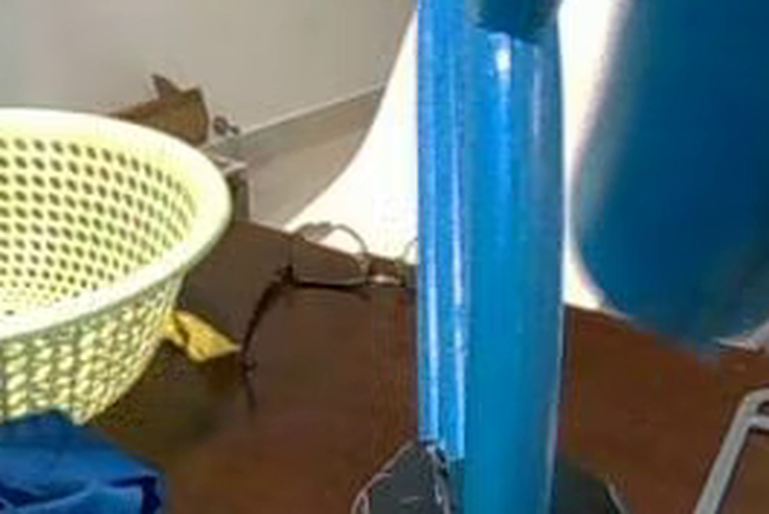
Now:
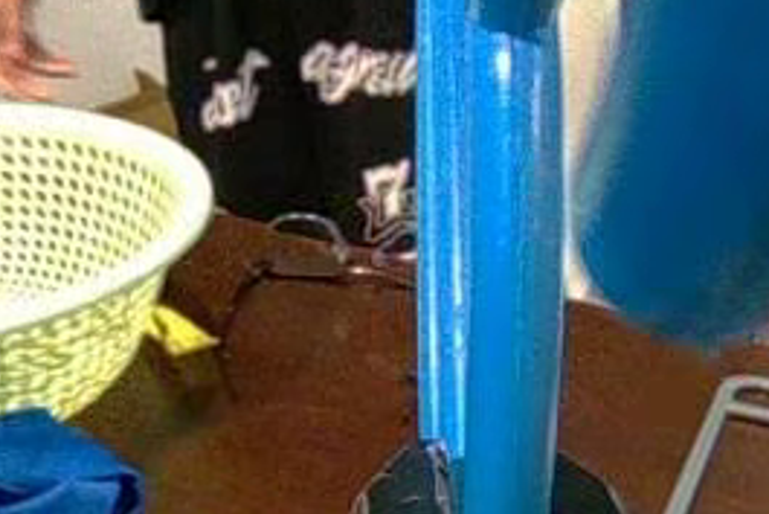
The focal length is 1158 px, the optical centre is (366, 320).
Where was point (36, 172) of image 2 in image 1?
[49, 176]
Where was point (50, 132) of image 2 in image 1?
[64, 135]
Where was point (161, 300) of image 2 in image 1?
[180, 305]
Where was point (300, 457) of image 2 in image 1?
[321, 465]
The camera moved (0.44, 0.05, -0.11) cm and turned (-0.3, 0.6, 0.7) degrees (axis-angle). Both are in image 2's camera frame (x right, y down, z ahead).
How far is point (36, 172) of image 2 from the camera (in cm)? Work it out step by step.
Match in image 1: (49, 176)
Lens distortion: small
With the camera's turn undone = (49, 176) rotated by (0.3, -0.6, -0.7) degrees = (34, 173)
Disparity in x = 34 - 36 = -2 px, too small to triangulate
Depth ≈ 66.7 cm
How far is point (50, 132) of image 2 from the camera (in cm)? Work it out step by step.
Match in image 1: (64, 135)
Lens distortion: small
With the camera's turn undone = (64, 135) rotated by (0.3, -0.6, -0.7) degrees = (48, 132)
Disparity in x = 48 - 50 = -2 px, too small to triangulate
Depth ≈ 66.2 cm
